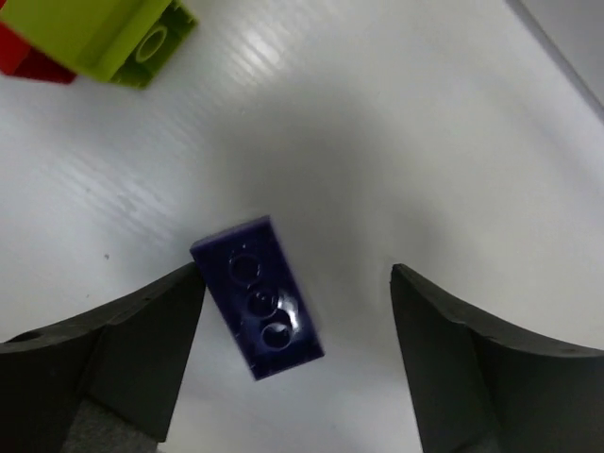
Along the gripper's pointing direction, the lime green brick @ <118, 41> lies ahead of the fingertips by 0.016 metres.
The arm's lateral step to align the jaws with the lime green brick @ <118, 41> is 0.044 metres to the left.
